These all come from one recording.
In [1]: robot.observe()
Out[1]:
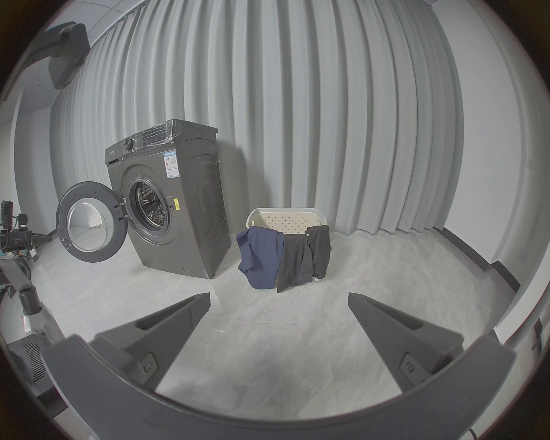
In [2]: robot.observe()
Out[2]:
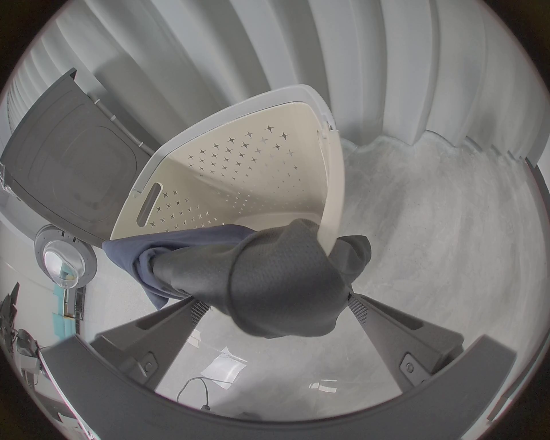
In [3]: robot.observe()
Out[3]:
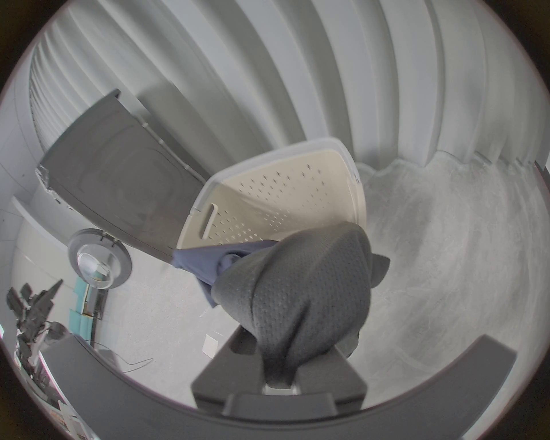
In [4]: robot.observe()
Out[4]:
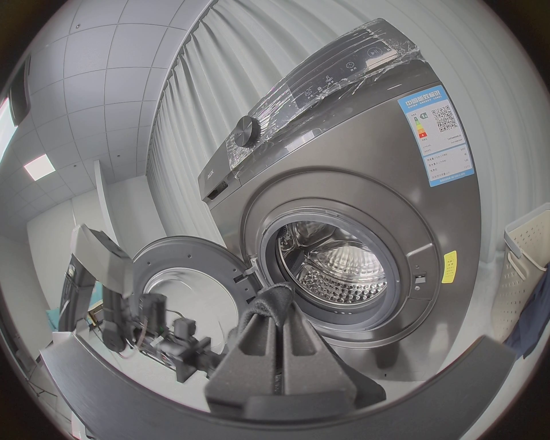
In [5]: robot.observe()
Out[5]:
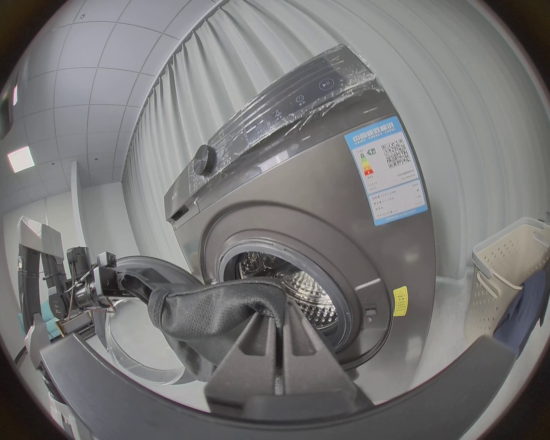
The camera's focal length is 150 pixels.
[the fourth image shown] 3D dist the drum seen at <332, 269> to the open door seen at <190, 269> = 52.8 cm
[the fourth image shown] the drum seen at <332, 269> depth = 58.4 cm
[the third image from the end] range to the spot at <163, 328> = 65.6 cm
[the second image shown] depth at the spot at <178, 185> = 34.4 cm
